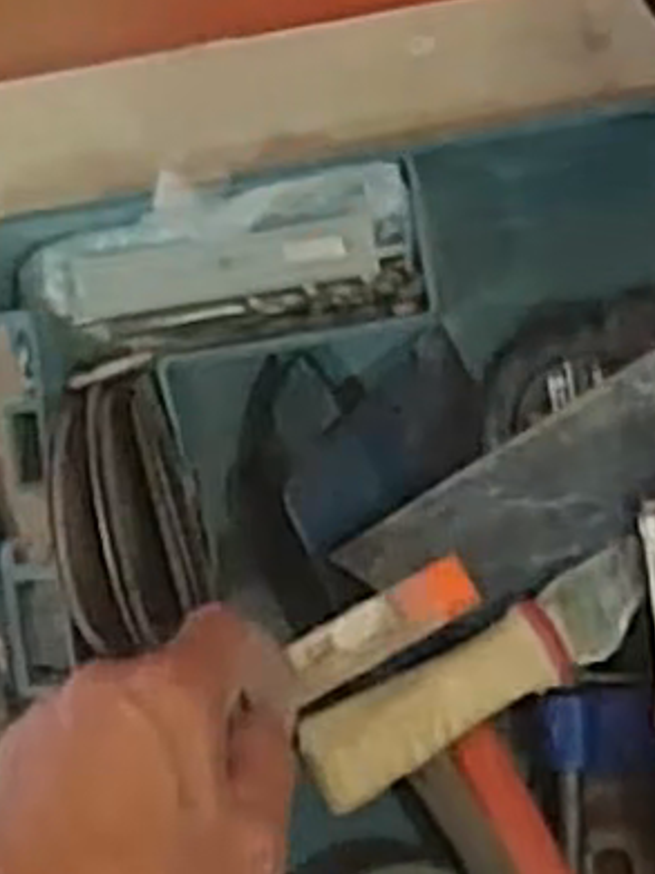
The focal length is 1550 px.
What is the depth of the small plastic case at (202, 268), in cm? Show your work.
Edges: (25, 288), (416, 227)
Actual span ≈ 15.3 cm
Apparent span = √((416 − 25)² + (288 − 227)²) = 396 px
Depth = focal length × actual span / apparent span = 1550 × 15.3 / 396 = 59.9 cm
